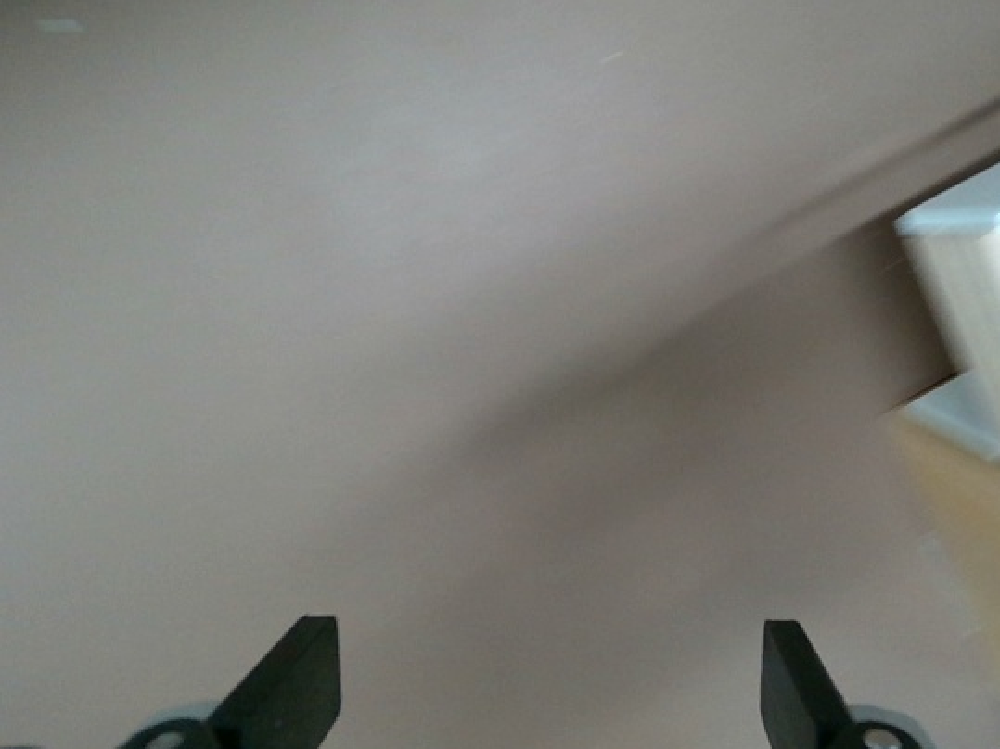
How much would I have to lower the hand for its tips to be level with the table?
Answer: 298 mm
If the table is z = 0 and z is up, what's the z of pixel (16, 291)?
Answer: 0 mm
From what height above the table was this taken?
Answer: 446 mm
